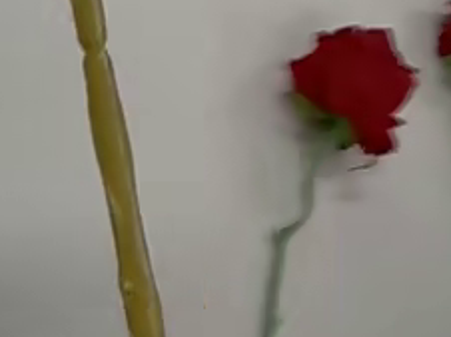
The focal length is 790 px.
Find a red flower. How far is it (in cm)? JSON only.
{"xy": [366, 82], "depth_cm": 49.4}
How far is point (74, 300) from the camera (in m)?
0.421
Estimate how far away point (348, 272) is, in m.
0.528
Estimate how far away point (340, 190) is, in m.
0.544
